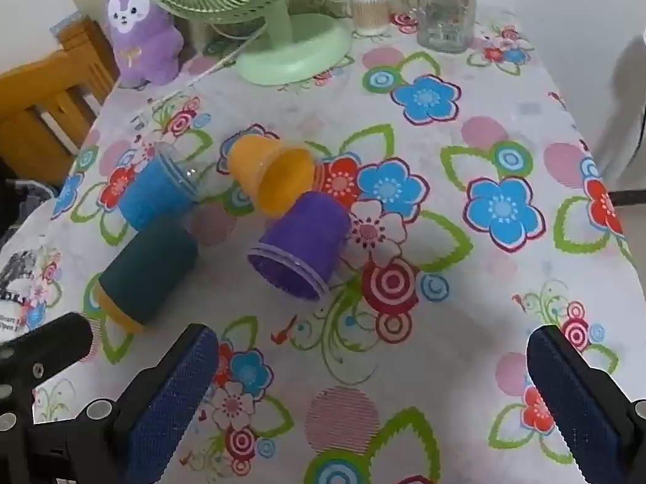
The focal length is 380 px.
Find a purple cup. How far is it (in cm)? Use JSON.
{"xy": [297, 254], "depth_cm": 27.2}
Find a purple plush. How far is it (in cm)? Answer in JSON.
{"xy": [146, 41], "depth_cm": 46.6}
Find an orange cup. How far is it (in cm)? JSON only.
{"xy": [276, 186], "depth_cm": 36.8}
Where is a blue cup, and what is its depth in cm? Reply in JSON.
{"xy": [159, 189], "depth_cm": 33.7}
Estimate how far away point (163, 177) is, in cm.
33.5
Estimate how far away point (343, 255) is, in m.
0.34
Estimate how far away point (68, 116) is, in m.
0.62
